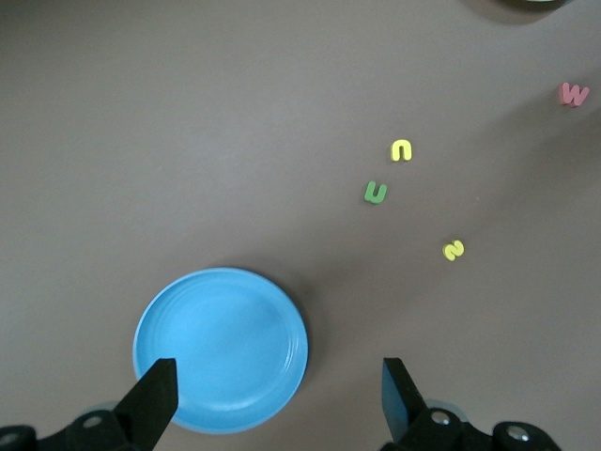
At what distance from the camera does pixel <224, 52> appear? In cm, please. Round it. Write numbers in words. forty-one centimetres
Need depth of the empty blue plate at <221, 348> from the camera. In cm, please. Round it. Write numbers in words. forty-four centimetres
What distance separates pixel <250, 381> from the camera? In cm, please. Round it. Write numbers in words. forty-five centimetres
